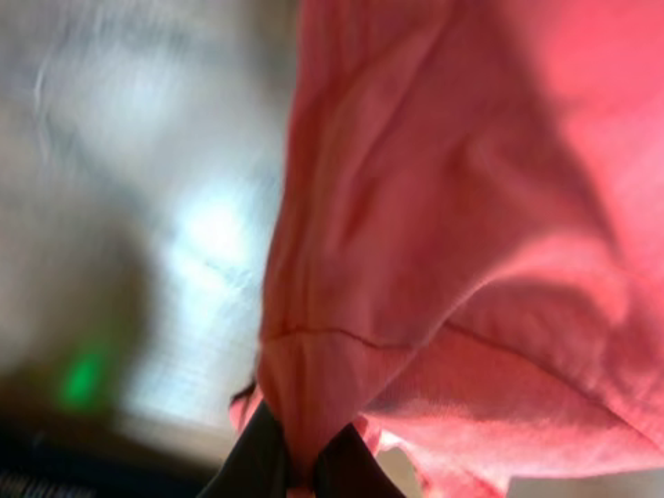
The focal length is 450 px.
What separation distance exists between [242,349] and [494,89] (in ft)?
0.421

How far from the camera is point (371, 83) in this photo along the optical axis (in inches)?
4.73

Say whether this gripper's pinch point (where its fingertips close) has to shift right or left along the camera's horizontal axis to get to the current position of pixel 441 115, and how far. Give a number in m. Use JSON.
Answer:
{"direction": "right", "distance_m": 0.039}

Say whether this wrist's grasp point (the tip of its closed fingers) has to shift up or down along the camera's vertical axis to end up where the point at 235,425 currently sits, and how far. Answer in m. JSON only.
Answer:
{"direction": "down", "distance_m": 0.049}

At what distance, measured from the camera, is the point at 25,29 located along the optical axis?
0.343 feet

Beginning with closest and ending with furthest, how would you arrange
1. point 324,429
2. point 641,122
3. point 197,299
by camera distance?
point 324,429, point 641,122, point 197,299

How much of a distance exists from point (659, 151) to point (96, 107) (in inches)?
6.52

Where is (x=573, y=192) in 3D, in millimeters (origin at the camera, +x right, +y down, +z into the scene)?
(75, -18, 146)

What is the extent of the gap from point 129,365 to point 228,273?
0.214 ft

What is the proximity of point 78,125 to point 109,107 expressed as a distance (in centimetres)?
1.1

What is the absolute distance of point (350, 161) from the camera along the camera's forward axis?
5.01 inches

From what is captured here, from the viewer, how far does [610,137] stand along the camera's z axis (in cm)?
13.9

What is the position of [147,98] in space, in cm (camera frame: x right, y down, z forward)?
(-5.0, -4.1, 11.8)

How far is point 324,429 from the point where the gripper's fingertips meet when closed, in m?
0.024

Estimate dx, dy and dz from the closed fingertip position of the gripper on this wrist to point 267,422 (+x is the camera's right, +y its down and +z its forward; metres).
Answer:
(-0.003, -0.005, -0.021)

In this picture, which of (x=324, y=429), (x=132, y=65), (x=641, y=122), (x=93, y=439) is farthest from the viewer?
(x=93, y=439)

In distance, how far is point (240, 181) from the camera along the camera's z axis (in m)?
0.136

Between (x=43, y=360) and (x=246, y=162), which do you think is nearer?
(x=246, y=162)

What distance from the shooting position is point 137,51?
111 mm

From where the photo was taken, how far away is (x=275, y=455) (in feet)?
0.213

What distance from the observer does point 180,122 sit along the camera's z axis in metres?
0.123

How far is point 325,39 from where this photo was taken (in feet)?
0.374

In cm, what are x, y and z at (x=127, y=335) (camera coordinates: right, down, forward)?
(-7.9, 3.4, 16.8)

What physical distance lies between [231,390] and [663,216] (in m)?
0.175

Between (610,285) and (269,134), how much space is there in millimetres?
135

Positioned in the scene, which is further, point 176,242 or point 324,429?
point 176,242

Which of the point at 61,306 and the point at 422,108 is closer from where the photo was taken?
the point at 422,108
